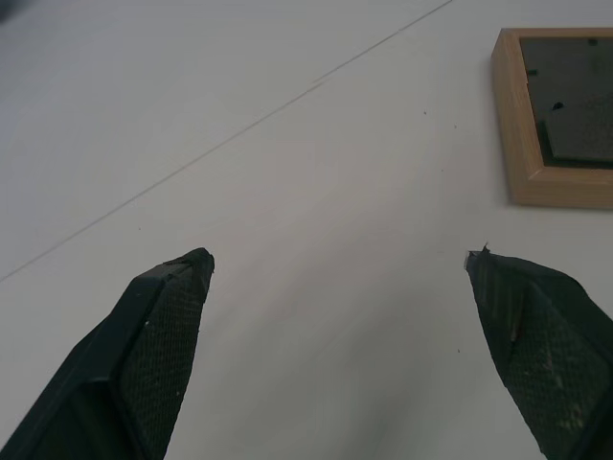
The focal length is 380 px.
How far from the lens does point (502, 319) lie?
8.2cm

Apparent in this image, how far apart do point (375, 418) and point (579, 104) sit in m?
0.19

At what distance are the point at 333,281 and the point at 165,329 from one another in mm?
116

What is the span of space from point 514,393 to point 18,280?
24.6 centimetres

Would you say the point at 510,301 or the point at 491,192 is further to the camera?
the point at 491,192

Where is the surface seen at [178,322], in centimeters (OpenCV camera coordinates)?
(-2.7, 1.9, 7.9)

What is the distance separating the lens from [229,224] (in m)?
0.21

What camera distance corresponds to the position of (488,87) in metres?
0.24

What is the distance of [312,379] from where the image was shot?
0.492 feet

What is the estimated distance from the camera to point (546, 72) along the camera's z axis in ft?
0.68

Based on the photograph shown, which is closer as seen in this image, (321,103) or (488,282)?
(488,282)

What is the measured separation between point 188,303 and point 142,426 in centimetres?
2.8

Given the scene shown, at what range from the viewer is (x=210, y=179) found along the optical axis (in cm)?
23.0

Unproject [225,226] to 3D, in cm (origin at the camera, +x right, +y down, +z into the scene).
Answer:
(-4.5, -0.3, 21.0)

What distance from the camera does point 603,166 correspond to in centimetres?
17.8

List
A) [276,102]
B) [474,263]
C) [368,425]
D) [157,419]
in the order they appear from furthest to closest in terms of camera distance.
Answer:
[276,102], [368,425], [474,263], [157,419]

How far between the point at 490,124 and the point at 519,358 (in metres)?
0.19

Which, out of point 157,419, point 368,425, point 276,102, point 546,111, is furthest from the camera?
point 276,102

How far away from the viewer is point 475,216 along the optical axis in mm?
193

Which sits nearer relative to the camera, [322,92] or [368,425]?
[368,425]

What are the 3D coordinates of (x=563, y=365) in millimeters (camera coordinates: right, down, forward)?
(43, 23, 63)

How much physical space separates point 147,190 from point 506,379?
21.4 cm

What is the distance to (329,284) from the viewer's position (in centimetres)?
17.9
